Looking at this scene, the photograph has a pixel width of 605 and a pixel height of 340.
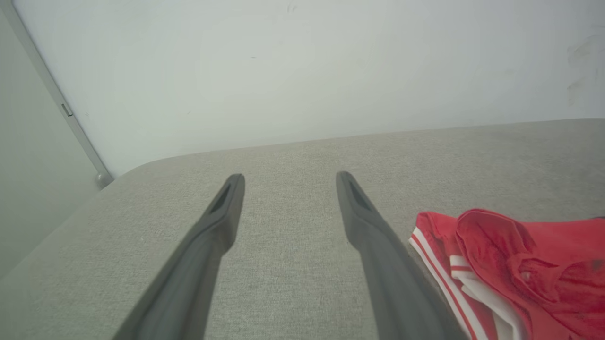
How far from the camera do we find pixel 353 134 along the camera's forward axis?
0.665 metres

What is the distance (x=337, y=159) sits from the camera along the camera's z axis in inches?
15.11

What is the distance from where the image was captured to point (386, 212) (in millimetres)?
261

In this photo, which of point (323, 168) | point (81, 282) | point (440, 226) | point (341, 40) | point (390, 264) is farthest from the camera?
point (341, 40)

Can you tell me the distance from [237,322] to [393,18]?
63.0cm

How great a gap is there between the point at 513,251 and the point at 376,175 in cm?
17.8

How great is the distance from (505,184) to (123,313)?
1.426ft

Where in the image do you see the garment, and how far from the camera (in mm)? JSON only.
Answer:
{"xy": [514, 265], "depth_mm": 150}

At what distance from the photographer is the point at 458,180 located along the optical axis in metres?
0.295

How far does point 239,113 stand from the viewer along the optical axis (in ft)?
2.106

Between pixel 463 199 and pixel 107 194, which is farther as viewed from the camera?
pixel 107 194

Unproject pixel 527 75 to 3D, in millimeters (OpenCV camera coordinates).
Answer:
(589, -229, 576)

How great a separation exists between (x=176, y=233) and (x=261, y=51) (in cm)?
46.1

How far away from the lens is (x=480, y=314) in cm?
15.9

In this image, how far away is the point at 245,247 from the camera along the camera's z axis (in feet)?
0.797

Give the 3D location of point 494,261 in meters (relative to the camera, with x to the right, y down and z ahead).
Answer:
(0.140, 0.073, 0.162)

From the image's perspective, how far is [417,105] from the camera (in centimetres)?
62.2

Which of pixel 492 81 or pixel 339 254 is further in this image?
pixel 492 81
